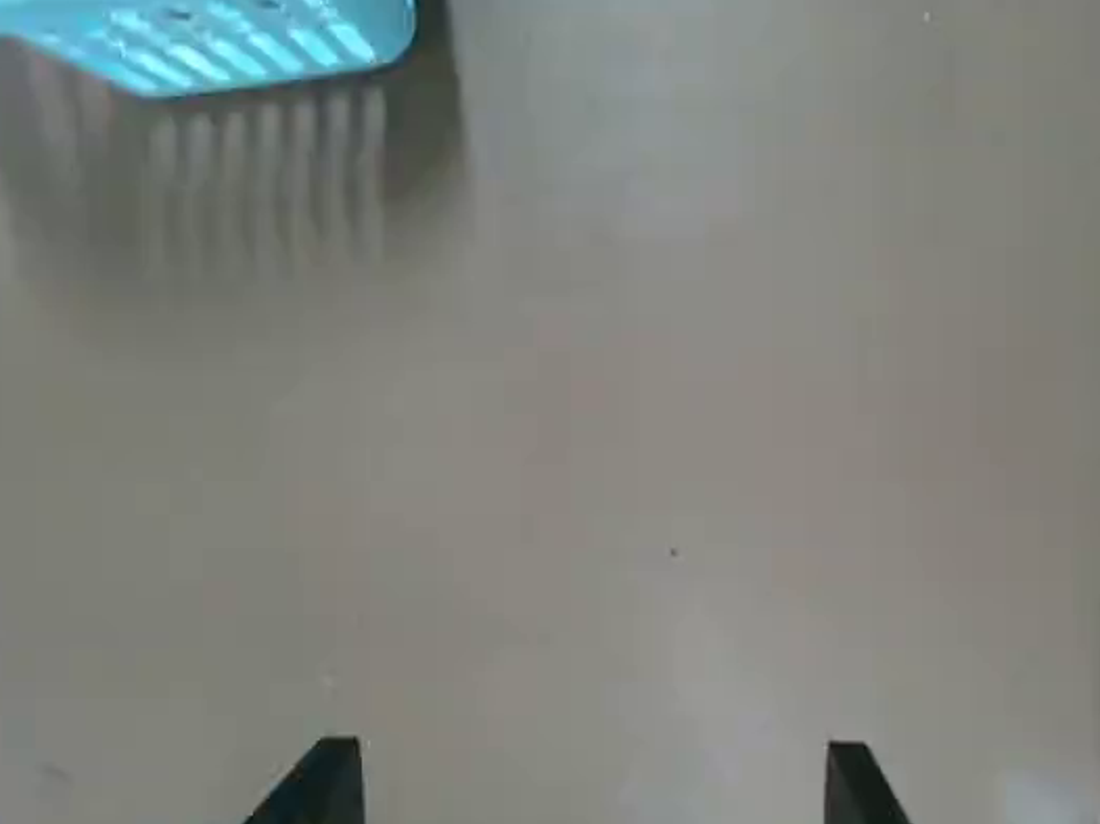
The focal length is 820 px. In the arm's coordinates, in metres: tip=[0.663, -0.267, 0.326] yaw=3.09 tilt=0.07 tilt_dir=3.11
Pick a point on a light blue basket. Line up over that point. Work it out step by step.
Light blue basket: at (157, 36)
Where the gripper would land: (595, 509)
Gap right in the picture ≈ -0.179 m
Gap up in the picture ≈ 0.218 m
Picture right, in the arm's axes = (cos(yaw), sin(yaw)) = (cos(3.09), sin(3.09)) = (-0.999, 0.052)
Picture up, in the arm's axes = (-sin(yaw), cos(yaw)) = (-0.052, -0.999)
Move = gap right * picture right + gap up * picture up = -0.179 * (-0.999, 0.052) + 0.218 * (-0.052, -0.999) = (0.167, -0.227) m
Target = tip + move = (0.663, -0.267) + (0.167, -0.227) = (0.830, -0.494) m
Distance to move = sqrt(0.167^2 + (-0.227)^2) = 0.282 m
Already lined up (within 0.02 m)? 0.282 >= 0.02, so no
